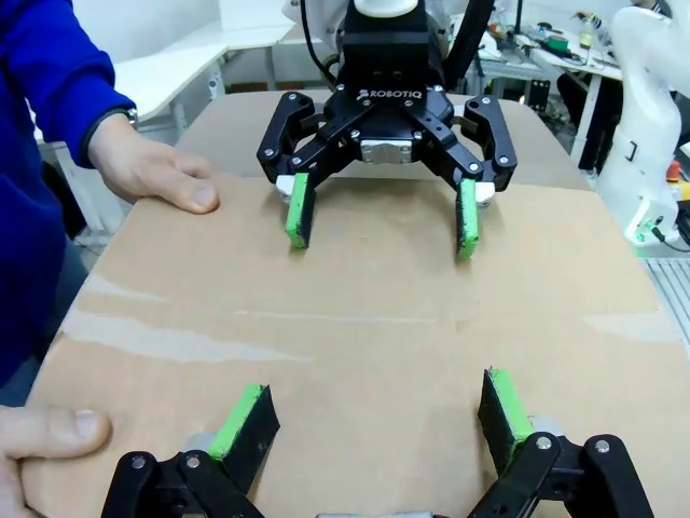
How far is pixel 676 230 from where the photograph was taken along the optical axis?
56.8cm

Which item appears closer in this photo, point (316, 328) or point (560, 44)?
point (316, 328)

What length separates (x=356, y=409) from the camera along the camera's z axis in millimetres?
144

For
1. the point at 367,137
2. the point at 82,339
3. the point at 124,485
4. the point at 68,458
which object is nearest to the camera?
the point at 124,485

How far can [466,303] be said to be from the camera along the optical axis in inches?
7.29

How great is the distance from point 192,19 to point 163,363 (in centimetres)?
269.2

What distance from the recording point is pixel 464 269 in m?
0.21

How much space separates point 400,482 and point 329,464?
2.6 centimetres

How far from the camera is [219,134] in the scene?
1.819ft

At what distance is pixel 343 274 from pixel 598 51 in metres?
2.19

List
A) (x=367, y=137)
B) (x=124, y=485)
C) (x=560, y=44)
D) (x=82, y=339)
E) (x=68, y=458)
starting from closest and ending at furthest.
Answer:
1. (x=124, y=485)
2. (x=68, y=458)
3. (x=82, y=339)
4. (x=367, y=137)
5. (x=560, y=44)

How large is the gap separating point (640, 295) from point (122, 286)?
295 millimetres

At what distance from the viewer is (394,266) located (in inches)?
8.34

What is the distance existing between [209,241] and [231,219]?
0.077ft

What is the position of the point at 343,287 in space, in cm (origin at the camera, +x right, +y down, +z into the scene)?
(-0.1, 1.1, 19.3)

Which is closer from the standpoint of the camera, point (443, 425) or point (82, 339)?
point (443, 425)

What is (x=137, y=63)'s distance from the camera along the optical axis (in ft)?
3.34

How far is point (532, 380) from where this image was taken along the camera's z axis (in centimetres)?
14.8

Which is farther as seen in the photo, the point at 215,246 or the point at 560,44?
the point at 560,44

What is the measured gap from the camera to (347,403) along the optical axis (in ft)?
0.48

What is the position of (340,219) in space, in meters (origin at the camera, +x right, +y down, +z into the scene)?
(-0.003, -0.028, 0.244)

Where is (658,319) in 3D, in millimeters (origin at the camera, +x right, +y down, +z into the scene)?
(171, 30, 164)

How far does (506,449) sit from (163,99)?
853mm
